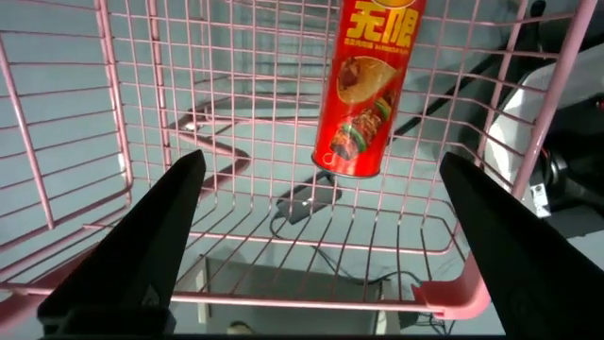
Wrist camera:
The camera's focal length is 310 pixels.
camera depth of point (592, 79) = 58.4 cm
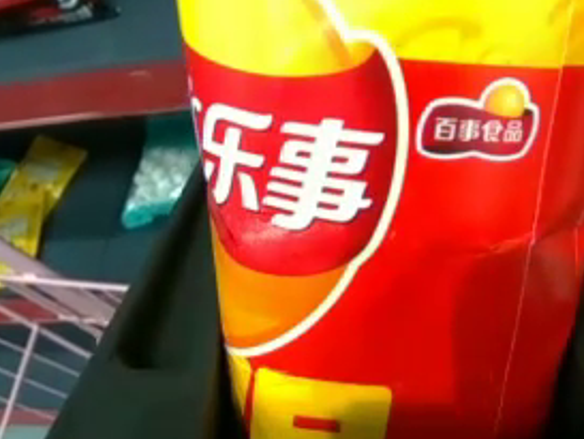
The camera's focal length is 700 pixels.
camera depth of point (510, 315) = 6.8 cm
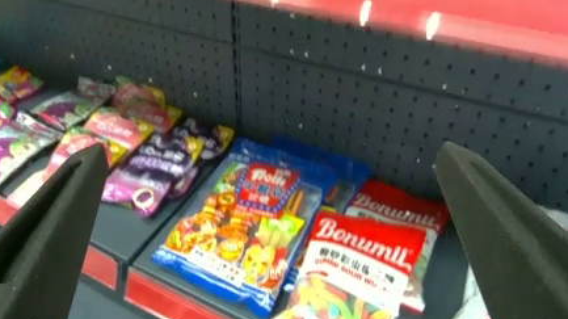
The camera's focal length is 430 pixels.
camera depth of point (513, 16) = 16.5 cm
